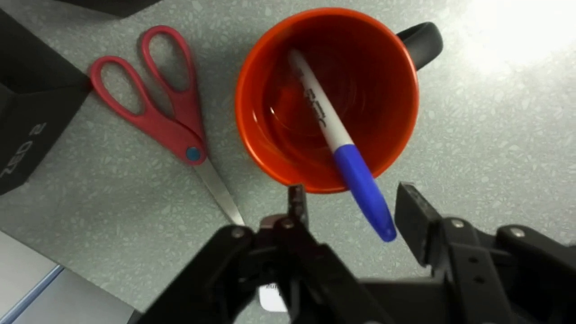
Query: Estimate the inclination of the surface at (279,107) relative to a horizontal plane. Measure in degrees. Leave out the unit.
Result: 6
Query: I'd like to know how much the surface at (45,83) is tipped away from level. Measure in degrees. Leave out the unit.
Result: 89
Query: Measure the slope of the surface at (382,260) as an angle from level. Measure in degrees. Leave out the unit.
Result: 0
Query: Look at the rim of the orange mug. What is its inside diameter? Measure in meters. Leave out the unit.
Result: 0.08
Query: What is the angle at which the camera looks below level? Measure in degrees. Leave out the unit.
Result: 73
